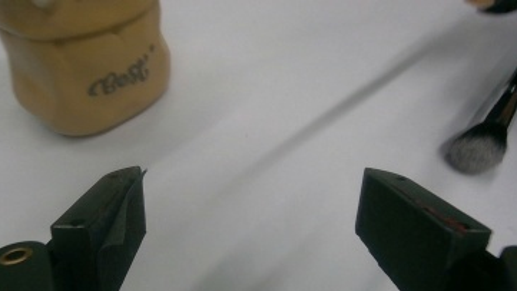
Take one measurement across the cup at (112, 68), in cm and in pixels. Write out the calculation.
Real span ≈ 7.8 cm
Endpoints: (10, 68), (169, 68)
Apparent span = 169 - 10 = 159 px
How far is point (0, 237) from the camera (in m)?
0.14
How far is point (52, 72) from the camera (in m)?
0.13
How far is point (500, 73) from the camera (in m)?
0.23
